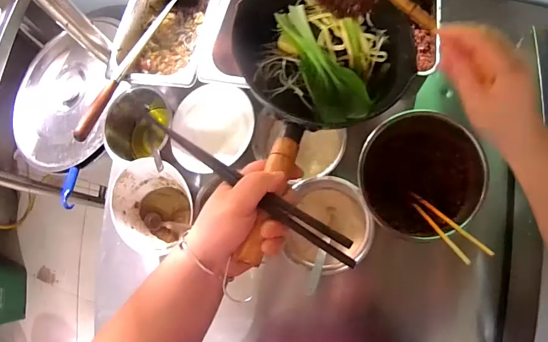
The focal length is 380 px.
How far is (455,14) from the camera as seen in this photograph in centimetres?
65.3

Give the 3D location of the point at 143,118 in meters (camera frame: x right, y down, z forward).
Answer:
(-0.252, -0.093, 0.689)

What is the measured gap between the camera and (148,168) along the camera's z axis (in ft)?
1.976

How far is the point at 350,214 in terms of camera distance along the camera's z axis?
57.0 cm

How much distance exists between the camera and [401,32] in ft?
1.412

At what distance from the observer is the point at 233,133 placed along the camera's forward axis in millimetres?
622

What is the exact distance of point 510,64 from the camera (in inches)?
9.40

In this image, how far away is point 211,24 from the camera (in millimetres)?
551

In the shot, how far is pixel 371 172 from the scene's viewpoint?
23.46 inches

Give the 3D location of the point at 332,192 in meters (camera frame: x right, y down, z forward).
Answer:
(0.091, 0.034, 0.590)

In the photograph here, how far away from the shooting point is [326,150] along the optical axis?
58.6 cm

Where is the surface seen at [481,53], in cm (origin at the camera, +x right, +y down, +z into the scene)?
(15.5, -8.7, 24.5)
